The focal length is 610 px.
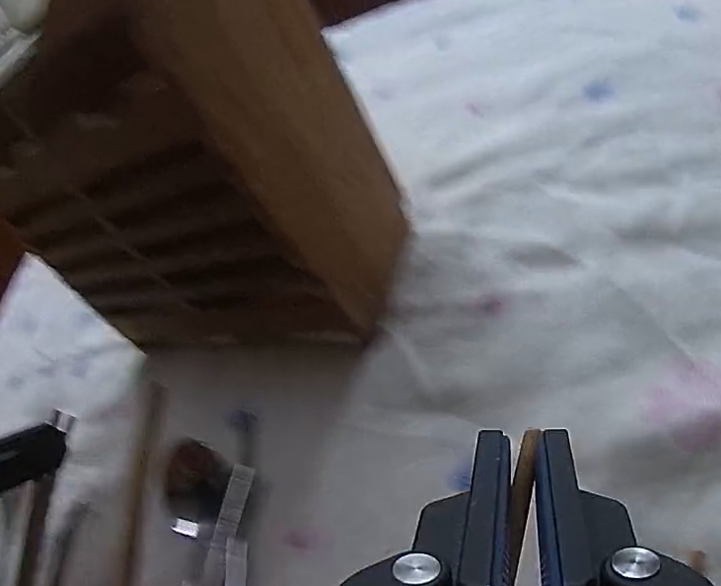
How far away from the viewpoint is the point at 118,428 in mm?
246

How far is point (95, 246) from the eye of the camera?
0.682 ft

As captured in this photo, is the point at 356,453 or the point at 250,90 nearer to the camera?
the point at 250,90

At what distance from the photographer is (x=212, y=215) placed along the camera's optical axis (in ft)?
0.567

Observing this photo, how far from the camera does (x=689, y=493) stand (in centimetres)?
12.2

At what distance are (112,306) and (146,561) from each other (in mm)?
104

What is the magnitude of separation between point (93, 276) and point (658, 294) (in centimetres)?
20.6

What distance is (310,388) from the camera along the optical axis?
0.205 meters

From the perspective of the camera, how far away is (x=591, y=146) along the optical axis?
210mm

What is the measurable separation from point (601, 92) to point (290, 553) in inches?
8.28

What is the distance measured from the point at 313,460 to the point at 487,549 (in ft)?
0.361

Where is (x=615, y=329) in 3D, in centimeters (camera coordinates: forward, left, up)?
(16.0, -7.1, -1.0)

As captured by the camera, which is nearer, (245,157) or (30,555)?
(245,157)

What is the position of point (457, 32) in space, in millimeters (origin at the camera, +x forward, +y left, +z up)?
(320, -49, 149)

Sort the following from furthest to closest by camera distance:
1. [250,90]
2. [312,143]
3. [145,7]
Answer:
[312,143] > [250,90] > [145,7]

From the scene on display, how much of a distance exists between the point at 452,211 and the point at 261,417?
4.02 inches

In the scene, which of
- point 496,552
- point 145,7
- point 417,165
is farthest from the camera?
point 417,165

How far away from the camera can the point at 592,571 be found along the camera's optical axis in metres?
0.073

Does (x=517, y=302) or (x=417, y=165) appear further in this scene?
(x=417, y=165)

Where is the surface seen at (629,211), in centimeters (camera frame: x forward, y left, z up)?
(18.2, -8.7, 2.7)

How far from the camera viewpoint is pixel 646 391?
5.66 inches

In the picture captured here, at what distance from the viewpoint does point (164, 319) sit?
0.237 meters

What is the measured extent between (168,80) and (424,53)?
0.715 ft
